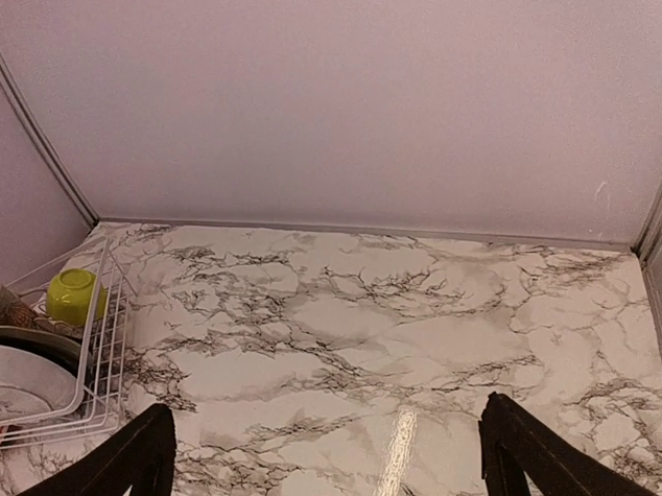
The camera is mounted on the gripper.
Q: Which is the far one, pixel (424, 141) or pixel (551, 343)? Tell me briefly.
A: Pixel (424, 141), I'd say.
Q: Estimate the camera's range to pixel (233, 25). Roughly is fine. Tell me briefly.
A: Roughly 38 cm from the viewpoint.
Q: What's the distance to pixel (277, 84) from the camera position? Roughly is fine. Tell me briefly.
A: That's 43 cm.
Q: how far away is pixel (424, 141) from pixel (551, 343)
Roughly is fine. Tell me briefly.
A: Roughly 29 cm.
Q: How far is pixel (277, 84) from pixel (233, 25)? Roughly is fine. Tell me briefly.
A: ~10 cm
